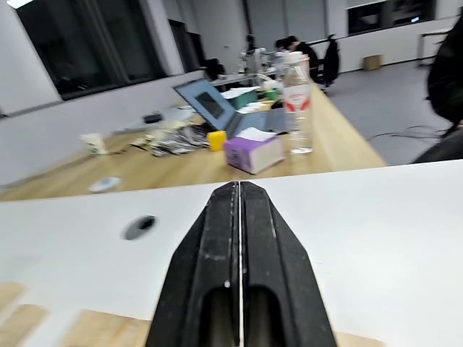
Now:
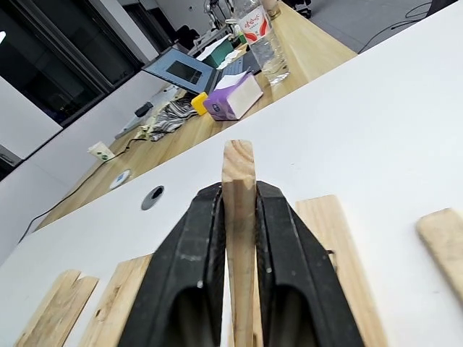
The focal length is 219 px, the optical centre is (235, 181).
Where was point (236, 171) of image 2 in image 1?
moved
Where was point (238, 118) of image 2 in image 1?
[253, 173]
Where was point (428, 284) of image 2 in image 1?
out of view
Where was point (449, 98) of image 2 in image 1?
out of view
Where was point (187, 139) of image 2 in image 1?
[192, 171]
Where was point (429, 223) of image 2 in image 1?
out of view
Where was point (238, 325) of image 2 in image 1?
out of view
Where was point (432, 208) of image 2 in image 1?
out of view
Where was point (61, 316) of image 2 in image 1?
out of view
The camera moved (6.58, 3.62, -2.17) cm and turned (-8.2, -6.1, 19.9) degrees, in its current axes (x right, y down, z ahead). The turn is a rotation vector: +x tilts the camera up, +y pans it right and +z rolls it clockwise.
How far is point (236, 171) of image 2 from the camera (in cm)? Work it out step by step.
Same point in image 1: it moved, so can't triangulate
Depth: about 8.8 cm
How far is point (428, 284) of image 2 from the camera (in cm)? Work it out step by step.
Same point in image 1: out of view, so can't triangulate
Depth: about 13.4 cm
